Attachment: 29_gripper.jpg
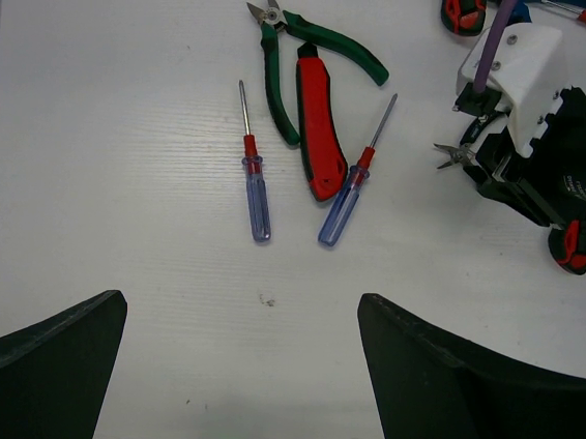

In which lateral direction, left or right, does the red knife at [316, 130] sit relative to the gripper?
Right

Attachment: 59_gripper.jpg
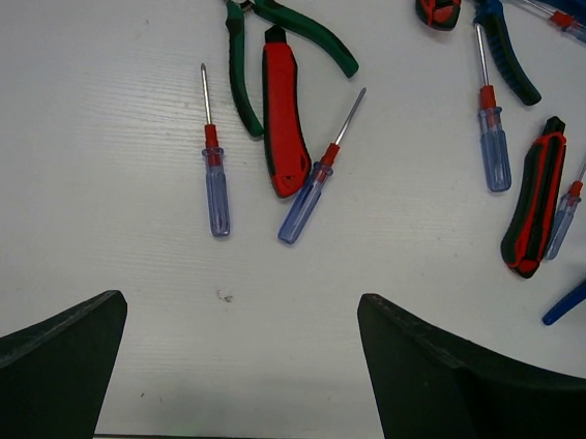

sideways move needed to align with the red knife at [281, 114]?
Right by 27 mm

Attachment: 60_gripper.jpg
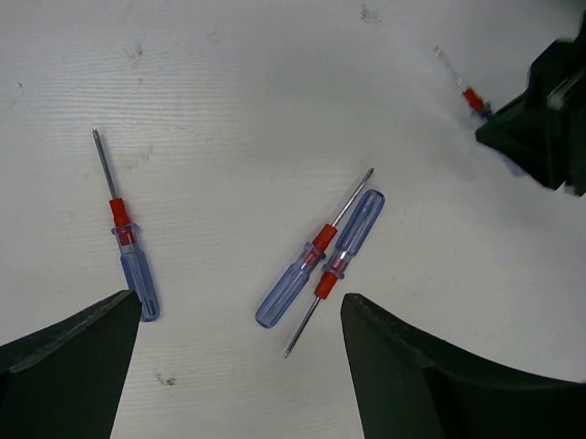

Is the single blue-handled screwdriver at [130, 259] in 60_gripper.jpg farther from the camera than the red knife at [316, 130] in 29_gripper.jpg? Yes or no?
No

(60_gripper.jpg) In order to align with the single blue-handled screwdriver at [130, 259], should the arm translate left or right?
Left

